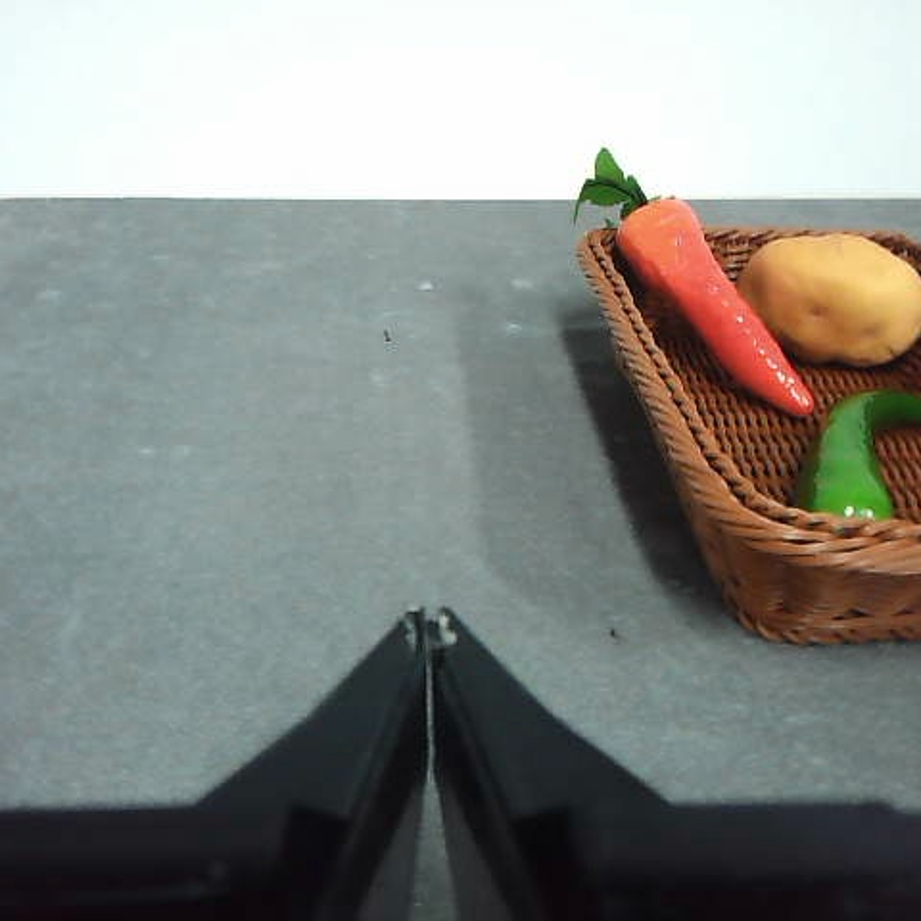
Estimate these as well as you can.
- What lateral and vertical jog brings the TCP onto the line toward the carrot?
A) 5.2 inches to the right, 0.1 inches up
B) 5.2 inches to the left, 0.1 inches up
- A)
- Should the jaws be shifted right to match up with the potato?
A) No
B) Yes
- B)
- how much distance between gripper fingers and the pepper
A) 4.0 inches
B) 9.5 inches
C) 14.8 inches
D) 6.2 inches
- B)
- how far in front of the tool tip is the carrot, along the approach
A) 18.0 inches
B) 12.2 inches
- B)
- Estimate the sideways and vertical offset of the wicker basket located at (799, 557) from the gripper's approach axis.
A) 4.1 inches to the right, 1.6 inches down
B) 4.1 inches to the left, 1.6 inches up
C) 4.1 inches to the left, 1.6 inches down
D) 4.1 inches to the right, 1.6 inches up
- A)
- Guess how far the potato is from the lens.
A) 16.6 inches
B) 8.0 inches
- A)
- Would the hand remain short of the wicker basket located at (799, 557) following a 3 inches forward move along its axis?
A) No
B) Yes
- B)
